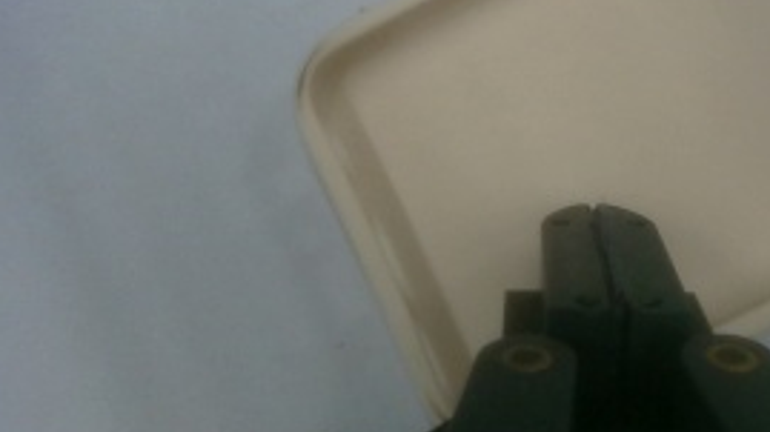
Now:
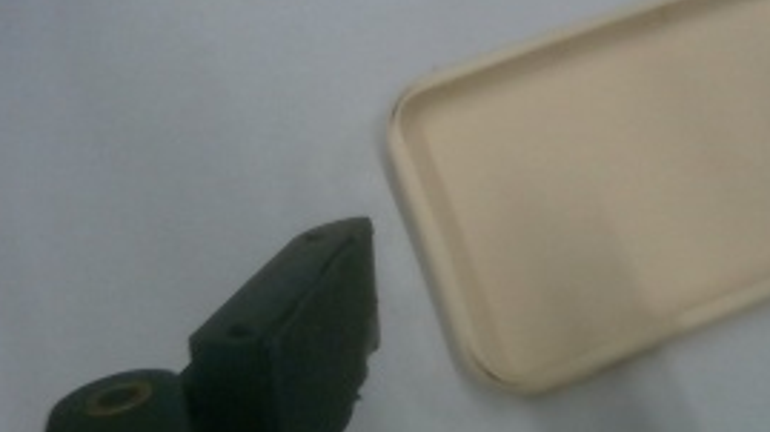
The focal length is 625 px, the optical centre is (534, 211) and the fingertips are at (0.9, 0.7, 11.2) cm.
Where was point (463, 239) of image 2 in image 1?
[421, 241]
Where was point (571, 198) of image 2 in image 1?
[558, 169]
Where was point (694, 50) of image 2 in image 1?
out of view
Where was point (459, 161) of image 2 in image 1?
[402, 137]
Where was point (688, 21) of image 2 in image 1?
out of view
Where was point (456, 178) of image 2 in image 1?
[401, 161]
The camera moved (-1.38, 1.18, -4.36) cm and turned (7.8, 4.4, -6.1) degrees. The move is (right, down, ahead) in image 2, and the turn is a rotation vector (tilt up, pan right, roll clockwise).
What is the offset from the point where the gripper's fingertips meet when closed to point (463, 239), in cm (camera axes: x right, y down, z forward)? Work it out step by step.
In image 1: (421, 241)
Lens distortion: small
Without the rotation = (421, 241) rotated by (-7.8, -4.4, 6.1) degrees = (361, 313)
Disparity in x = 361 − 463 = -102 px
Pixels from centre = 361 − 534 = -173 px
Depth = (focal length × move right − pixels from centre × move ahead) ÷ disparity = (625 × (-1.38) − (-173) × (-4.36)) ÷ (-102) = (-862.5 − 754.28) ÷ (-102) = -1616.78 ÷ (-102) = 15.9 cm
Right of the camera = (x − centre x) × depth ÷ focal length = (463 − 534) × 15.9 ÷ 625 = -1.8 cm
Down from the camera = (y − centre y) × depth ÷ focal length = (239 − 211) × 15.9 ÷ 625 = 0.7 cm
From the fingertips = (right, down, depth) − fingertips = (-1.8, 0.7, 15.9) − (0.9, 0.7, 11.2) = (-2.7, 0.0, 4.7) cm
Between the fingers? no
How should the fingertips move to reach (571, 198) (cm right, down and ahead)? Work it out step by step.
In image 1: (558, 169)
Lens distortion: small
Without the rotation = (558, 169) rotated by (-7.8, -4.4, 6.1) degrees = (510, 254)
Disparity in x = 510 − 571 = -61 px
Pixels from centre = 510 − 534 = -24 px
Depth = (focal length × move right − pixels from centre × move ahead) ÷ disparity = (625 × (-1.38) − (-24) × (-4.36)) ÷ (-61) = (-862.5 − 104.64) ÷ (-61) = -967.14 ÷ (-61) = 15.9 cm
Right of the camera = (x − centre x) × depth ÷ focal length = (571 − 534) × 15.9 ÷ 625 = 0.9 cm
Down from the camera = (y − centre y) × depth ÷ focal length = (198 − 211) × 15.9 ÷ 625 = -0.3 cm
From the fingertips = (right, down, depth) − fingertips = (0.9, -0.3, 15.9) − (0.9, 0.7, 11.2) = (0.0, -1.0, 4.7) cm
Between the fingers? no
